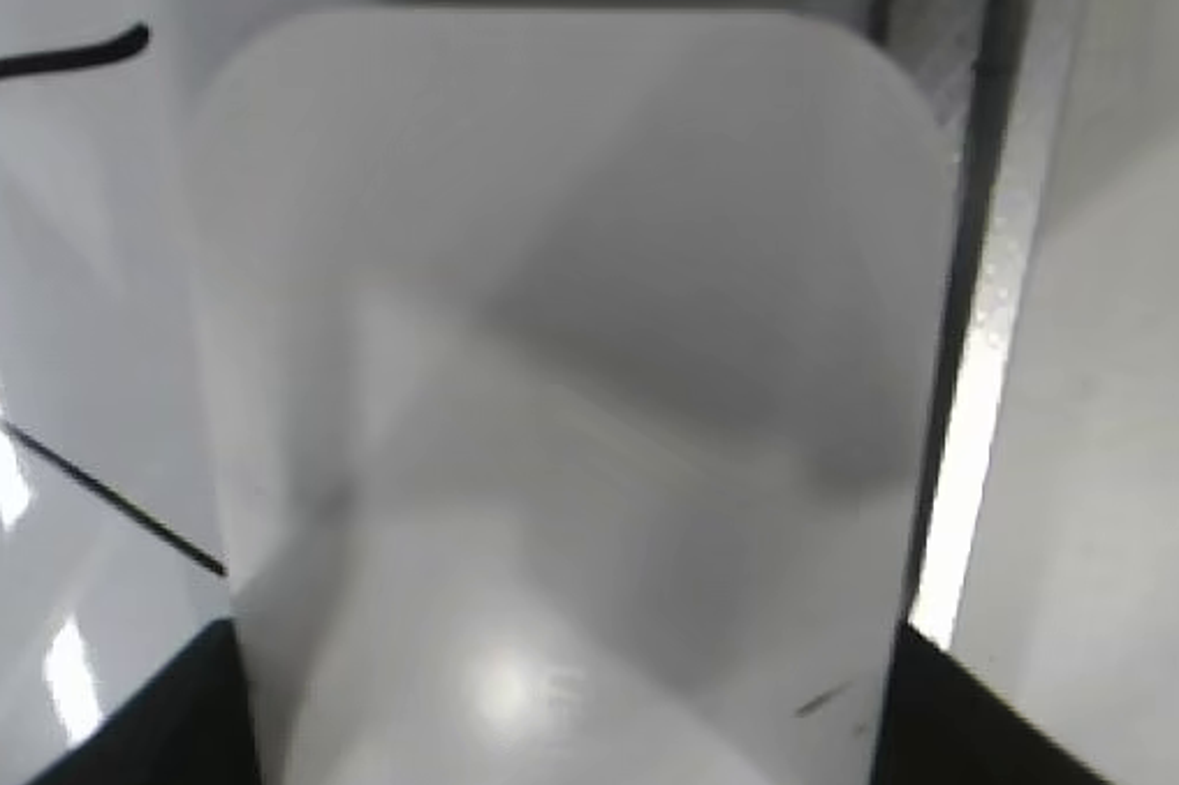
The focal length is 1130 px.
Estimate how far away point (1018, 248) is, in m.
0.117
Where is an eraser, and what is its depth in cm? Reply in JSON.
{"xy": [559, 522], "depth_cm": 9.5}
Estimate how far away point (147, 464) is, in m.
0.134
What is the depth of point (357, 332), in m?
0.091
